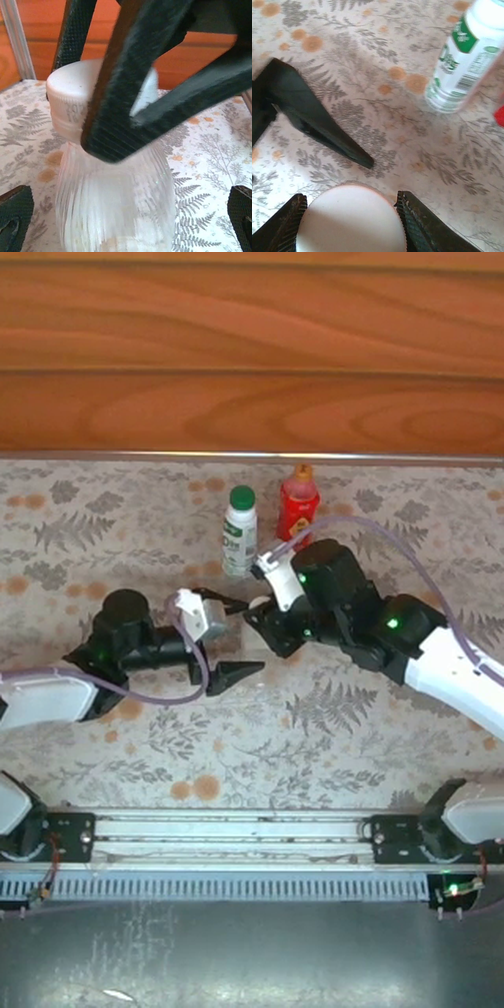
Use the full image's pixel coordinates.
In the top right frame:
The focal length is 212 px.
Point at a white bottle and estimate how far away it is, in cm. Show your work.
Pixel: (465, 53)
Edge pixels: (451, 34), (491, 66)
Apparent size = √((491 - 451)² + (66 - 34)²) = 51 px
Physical size ≈ 5.5 cm
Distance = focal length × physical size / apparent size = 212 × 5.5 / 51 = 22.9 cm
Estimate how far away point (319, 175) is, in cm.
31.6
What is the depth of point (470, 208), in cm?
27.9
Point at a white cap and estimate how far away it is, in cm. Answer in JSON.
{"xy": [349, 223], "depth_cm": 7.7}
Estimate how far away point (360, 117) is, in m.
0.344
